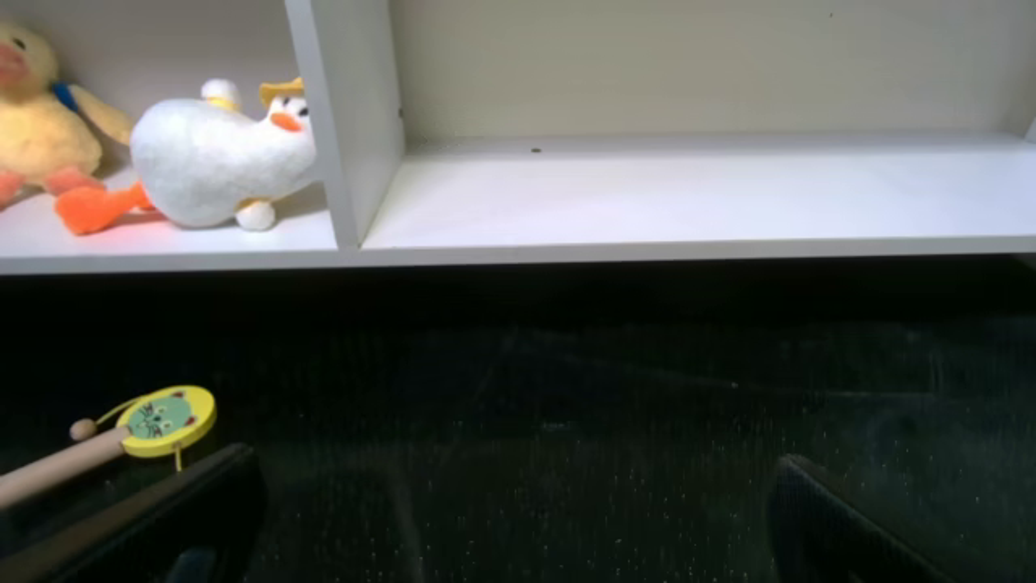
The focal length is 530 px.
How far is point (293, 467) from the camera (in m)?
0.285
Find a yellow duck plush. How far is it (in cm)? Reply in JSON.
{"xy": [49, 140], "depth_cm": 38.1}
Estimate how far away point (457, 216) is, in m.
0.343
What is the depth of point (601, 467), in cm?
28.0
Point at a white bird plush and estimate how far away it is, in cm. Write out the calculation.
Location: (220, 162)
Edge pixels: (184, 98), (187, 225)
Apparent size = sqrt((187 - 184)^2 + (225 - 98)^2) = 127 px
True size ≈ 7.5 cm
Depth = focal length * true size / apparent size = 530 * 7.5 / 127 = 31.3 cm
